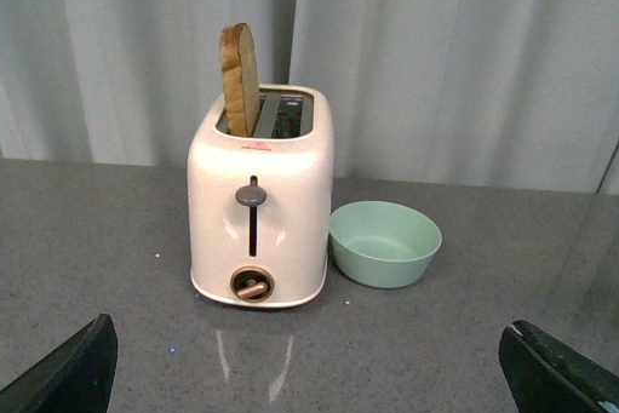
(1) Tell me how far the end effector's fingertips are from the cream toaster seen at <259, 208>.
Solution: 11.6 in
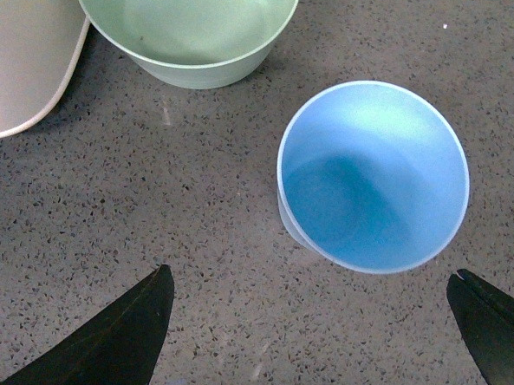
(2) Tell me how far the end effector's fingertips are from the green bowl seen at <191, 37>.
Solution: 7.5 in
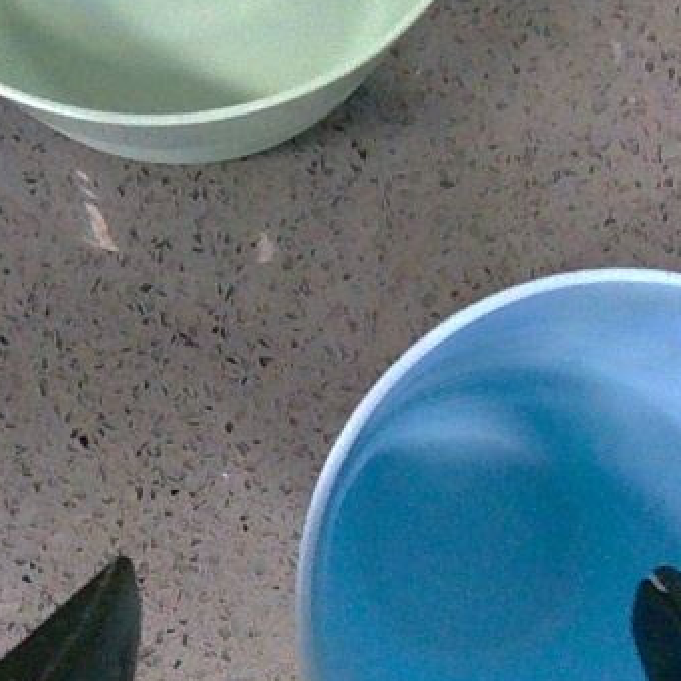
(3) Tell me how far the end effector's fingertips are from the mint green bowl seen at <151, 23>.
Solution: 5.5 in
